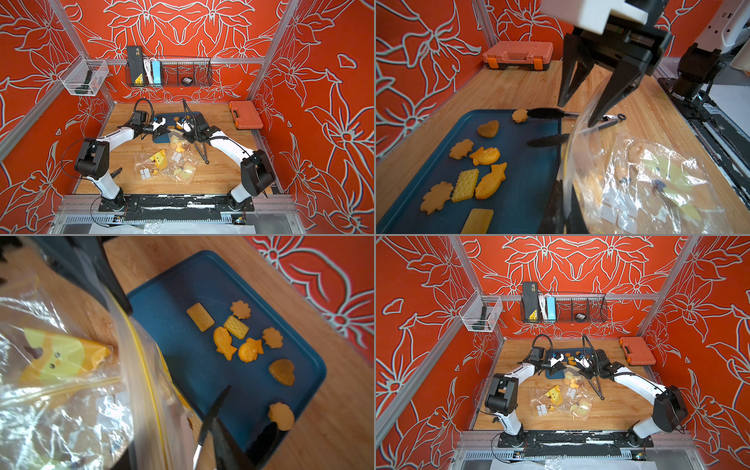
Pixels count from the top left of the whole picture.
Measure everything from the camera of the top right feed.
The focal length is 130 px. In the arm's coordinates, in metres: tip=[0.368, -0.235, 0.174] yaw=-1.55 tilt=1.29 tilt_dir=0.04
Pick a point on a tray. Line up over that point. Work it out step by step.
Tray: pixel (527, 182)
Going straight down, the gripper lands at: (569, 227)
Error right in the image ~ -0.076 m
Error up in the image ~ 0.061 m
Image right, in the arm's axes = (cos(yaw), sin(yaw)) = (cos(-1.55), sin(-1.55)) = (0.021, -1.000)
Image up, in the arm's axes = (-sin(yaw), cos(yaw)) = (1.000, 0.021)
Move = error right * image right + error up * image up = -0.076 * (0.021, -1.000) + 0.061 * (1.000, 0.021) = (0.059, 0.077) m
Goal = tip + move = (0.368, -0.235) + (0.059, 0.077) = (0.427, -0.158) m
Distance to move = sqrt(0.059**2 + 0.077**2) = 0.097 m
Already lined up (within 0.02 m)? 0.097 >= 0.02, so no
